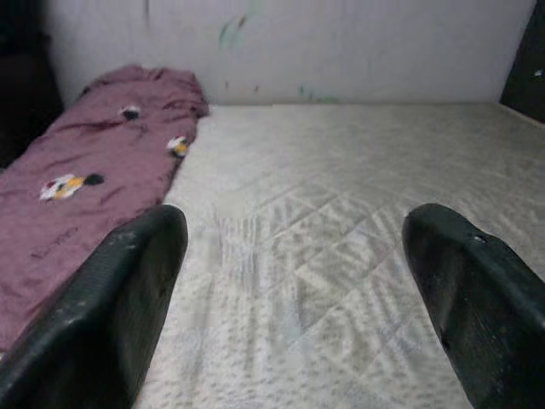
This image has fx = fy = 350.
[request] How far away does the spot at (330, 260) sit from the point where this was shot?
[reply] Looks like 616 millimeters.
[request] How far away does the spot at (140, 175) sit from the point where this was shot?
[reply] Looks like 835 millimeters.
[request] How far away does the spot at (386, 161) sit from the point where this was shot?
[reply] Looks like 954 millimeters.
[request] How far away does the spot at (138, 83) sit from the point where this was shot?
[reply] Looks like 1212 millimeters.
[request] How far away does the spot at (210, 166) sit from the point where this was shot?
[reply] Looks like 918 millimeters.
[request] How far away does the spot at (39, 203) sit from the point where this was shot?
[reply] Looks like 747 millimeters.
